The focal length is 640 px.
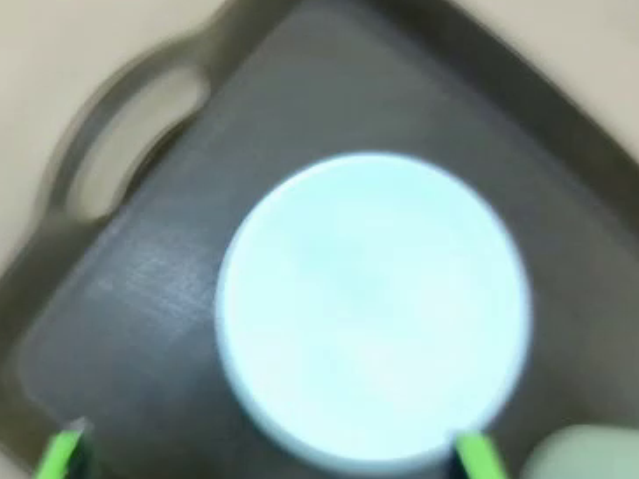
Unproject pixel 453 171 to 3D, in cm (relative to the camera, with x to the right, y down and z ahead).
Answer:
(6.4, -3.3, 29.8)

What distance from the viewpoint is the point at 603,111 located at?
0.323m

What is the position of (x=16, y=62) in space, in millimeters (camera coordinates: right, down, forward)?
(-144, -88, 276)

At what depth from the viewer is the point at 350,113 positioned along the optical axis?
294 millimetres

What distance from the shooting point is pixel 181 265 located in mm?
273

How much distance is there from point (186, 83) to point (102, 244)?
0.278ft

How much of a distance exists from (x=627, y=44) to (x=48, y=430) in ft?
1.208

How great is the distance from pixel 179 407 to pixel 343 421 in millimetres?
82

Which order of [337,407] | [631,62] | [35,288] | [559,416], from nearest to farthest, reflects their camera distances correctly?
[337,407]
[35,288]
[559,416]
[631,62]

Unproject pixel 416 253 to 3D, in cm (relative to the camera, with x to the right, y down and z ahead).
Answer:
(3.6, 0.5, 23.5)

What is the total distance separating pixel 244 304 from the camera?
0.221m

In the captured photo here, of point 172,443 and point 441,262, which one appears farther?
point 172,443

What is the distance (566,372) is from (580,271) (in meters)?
0.051

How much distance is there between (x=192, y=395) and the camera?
0.875ft

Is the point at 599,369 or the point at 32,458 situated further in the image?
the point at 599,369

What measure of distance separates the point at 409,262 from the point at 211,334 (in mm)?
94

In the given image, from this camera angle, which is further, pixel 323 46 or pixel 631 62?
pixel 631 62

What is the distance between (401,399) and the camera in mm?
228

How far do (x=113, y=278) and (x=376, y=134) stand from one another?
5.39 inches

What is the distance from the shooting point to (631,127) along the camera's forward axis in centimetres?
32.5

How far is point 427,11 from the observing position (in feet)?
0.951

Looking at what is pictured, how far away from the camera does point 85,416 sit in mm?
259

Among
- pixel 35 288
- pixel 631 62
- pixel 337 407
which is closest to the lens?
pixel 337 407
